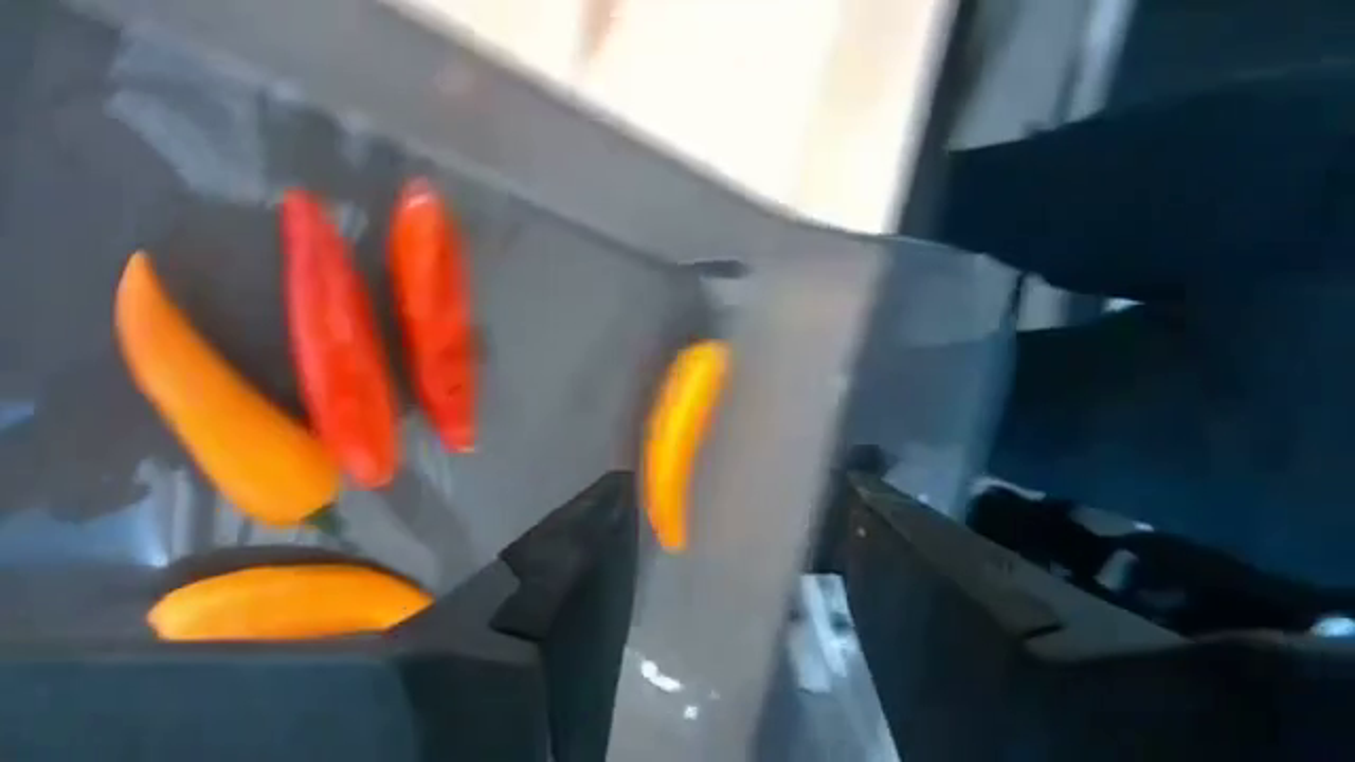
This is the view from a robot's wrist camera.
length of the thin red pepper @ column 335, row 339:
0.062 metres
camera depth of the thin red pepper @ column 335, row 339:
0.135 metres
